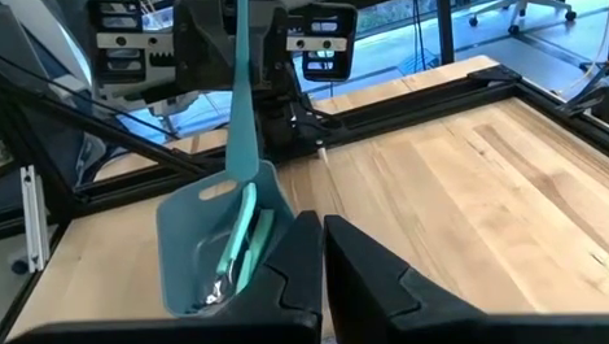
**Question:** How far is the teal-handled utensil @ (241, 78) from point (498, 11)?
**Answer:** 150in

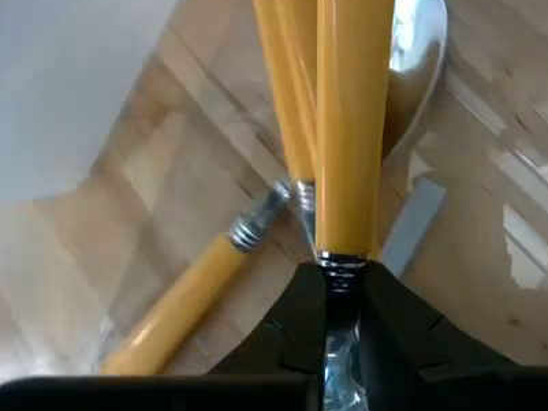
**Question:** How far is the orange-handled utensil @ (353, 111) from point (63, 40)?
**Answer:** 6in

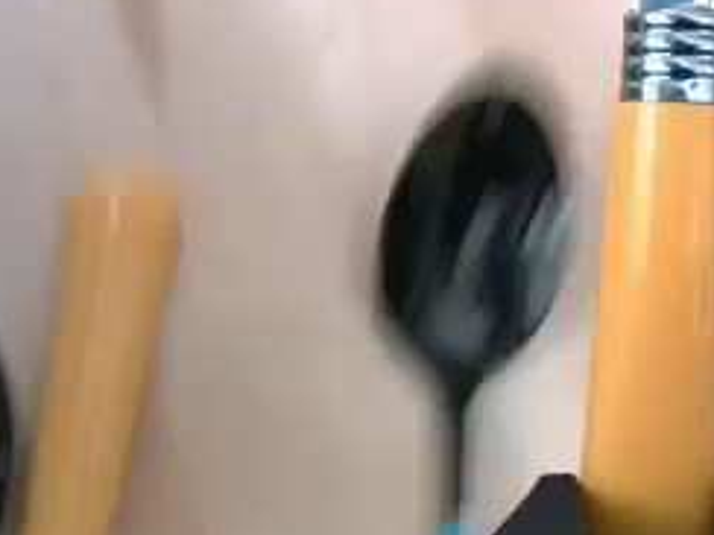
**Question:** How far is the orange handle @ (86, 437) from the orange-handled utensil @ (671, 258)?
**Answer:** 5in

